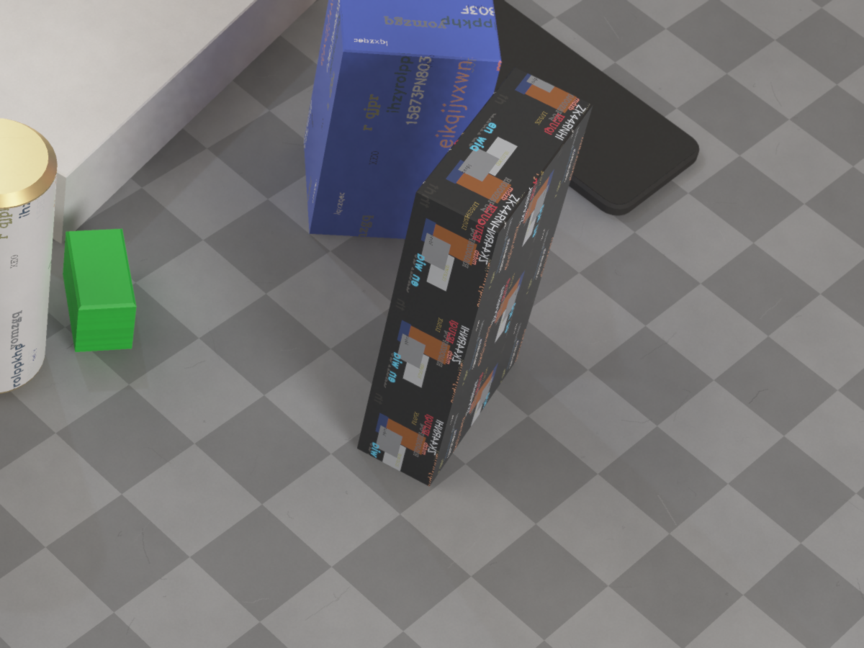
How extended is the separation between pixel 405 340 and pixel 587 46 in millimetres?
333

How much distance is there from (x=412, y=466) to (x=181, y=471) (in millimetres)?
106

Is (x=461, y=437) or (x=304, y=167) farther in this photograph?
(x=304, y=167)

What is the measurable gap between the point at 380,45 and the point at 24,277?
7.85 inches

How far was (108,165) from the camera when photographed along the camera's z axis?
1.18 metres

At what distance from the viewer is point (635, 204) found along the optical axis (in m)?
1.25

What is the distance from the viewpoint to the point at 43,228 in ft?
3.40

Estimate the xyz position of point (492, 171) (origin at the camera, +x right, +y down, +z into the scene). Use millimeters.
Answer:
(25, -64, 1004)

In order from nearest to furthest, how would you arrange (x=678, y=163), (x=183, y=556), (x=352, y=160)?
1. (x=183, y=556)
2. (x=352, y=160)
3. (x=678, y=163)

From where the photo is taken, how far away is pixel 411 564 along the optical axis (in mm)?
1084

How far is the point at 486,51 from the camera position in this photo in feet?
3.69

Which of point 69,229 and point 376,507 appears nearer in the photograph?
point 376,507

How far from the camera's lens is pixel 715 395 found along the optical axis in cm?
117.9

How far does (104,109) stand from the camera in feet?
3.83

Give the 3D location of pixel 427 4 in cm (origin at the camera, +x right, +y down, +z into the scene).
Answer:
(-0.2, -15.1, 113.9)

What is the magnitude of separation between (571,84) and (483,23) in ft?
0.55

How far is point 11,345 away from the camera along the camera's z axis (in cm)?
108.0
